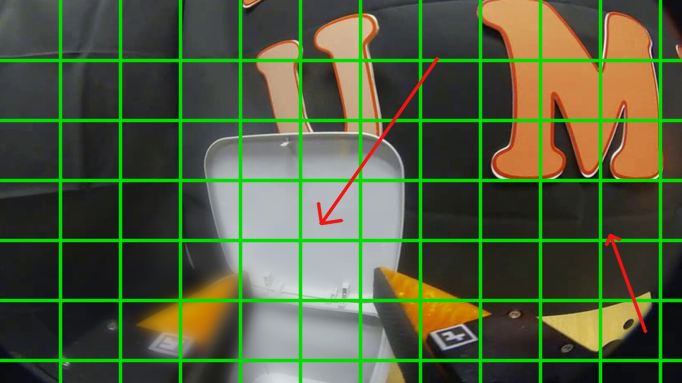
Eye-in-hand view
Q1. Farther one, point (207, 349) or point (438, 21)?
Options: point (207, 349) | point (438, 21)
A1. point (438, 21)

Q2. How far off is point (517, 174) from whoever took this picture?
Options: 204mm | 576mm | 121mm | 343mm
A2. 343mm

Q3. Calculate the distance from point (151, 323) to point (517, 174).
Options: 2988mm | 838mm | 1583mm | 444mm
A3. 444mm

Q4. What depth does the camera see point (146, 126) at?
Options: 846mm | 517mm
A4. 517mm

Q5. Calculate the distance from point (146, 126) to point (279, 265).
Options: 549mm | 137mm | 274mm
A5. 549mm

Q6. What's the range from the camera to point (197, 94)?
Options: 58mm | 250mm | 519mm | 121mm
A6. 519mm

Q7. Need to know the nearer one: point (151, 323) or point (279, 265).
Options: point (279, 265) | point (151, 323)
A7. point (151, 323)

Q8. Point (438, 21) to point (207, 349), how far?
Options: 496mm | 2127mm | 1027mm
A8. 496mm

